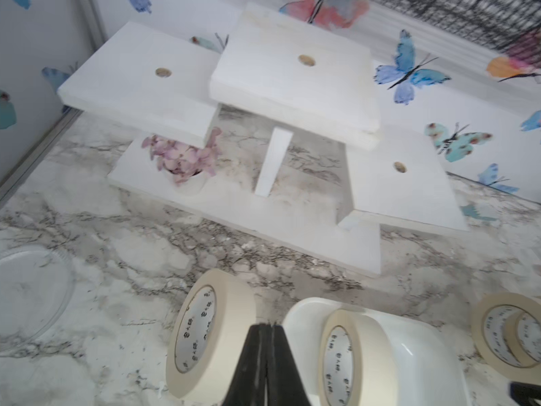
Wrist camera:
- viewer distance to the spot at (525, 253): 52.5 cm
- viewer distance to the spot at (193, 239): 34.9 cm
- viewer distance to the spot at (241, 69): 19.1 cm
